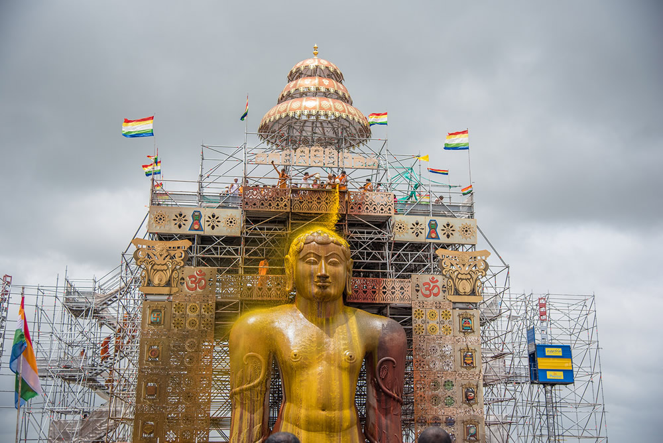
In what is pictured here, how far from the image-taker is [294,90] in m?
20.8

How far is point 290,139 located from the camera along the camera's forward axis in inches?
824

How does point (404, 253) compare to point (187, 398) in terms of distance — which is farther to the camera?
point (404, 253)

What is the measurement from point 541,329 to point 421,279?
22.6 ft

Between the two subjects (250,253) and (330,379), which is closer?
(330,379)

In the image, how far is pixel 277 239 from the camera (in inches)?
699

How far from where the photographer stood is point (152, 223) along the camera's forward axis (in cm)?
1830

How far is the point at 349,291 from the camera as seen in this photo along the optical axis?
10.7 metres

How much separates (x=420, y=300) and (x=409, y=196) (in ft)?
22.4

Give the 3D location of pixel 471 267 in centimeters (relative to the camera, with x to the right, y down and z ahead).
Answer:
(342, 112, 1557)

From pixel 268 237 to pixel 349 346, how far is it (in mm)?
7530

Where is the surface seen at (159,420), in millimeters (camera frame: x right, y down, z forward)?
(-3771, 4366, 13992)

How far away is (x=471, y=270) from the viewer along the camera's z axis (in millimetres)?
15586

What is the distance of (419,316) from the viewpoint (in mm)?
15672

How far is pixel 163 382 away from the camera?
1420cm

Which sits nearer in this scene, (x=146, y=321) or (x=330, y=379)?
(x=330, y=379)

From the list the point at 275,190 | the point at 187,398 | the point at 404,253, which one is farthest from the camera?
the point at 404,253

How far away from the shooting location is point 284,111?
19609 mm

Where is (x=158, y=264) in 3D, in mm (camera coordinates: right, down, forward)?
(-4011, 993, 14828)

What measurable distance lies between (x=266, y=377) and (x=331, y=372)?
113 cm

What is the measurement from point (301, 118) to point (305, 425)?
11.5 meters

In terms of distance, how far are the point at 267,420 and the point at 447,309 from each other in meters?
6.72

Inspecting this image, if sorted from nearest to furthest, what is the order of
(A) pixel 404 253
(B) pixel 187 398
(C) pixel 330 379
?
(C) pixel 330 379, (B) pixel 187 398, (A) pixel 404 253
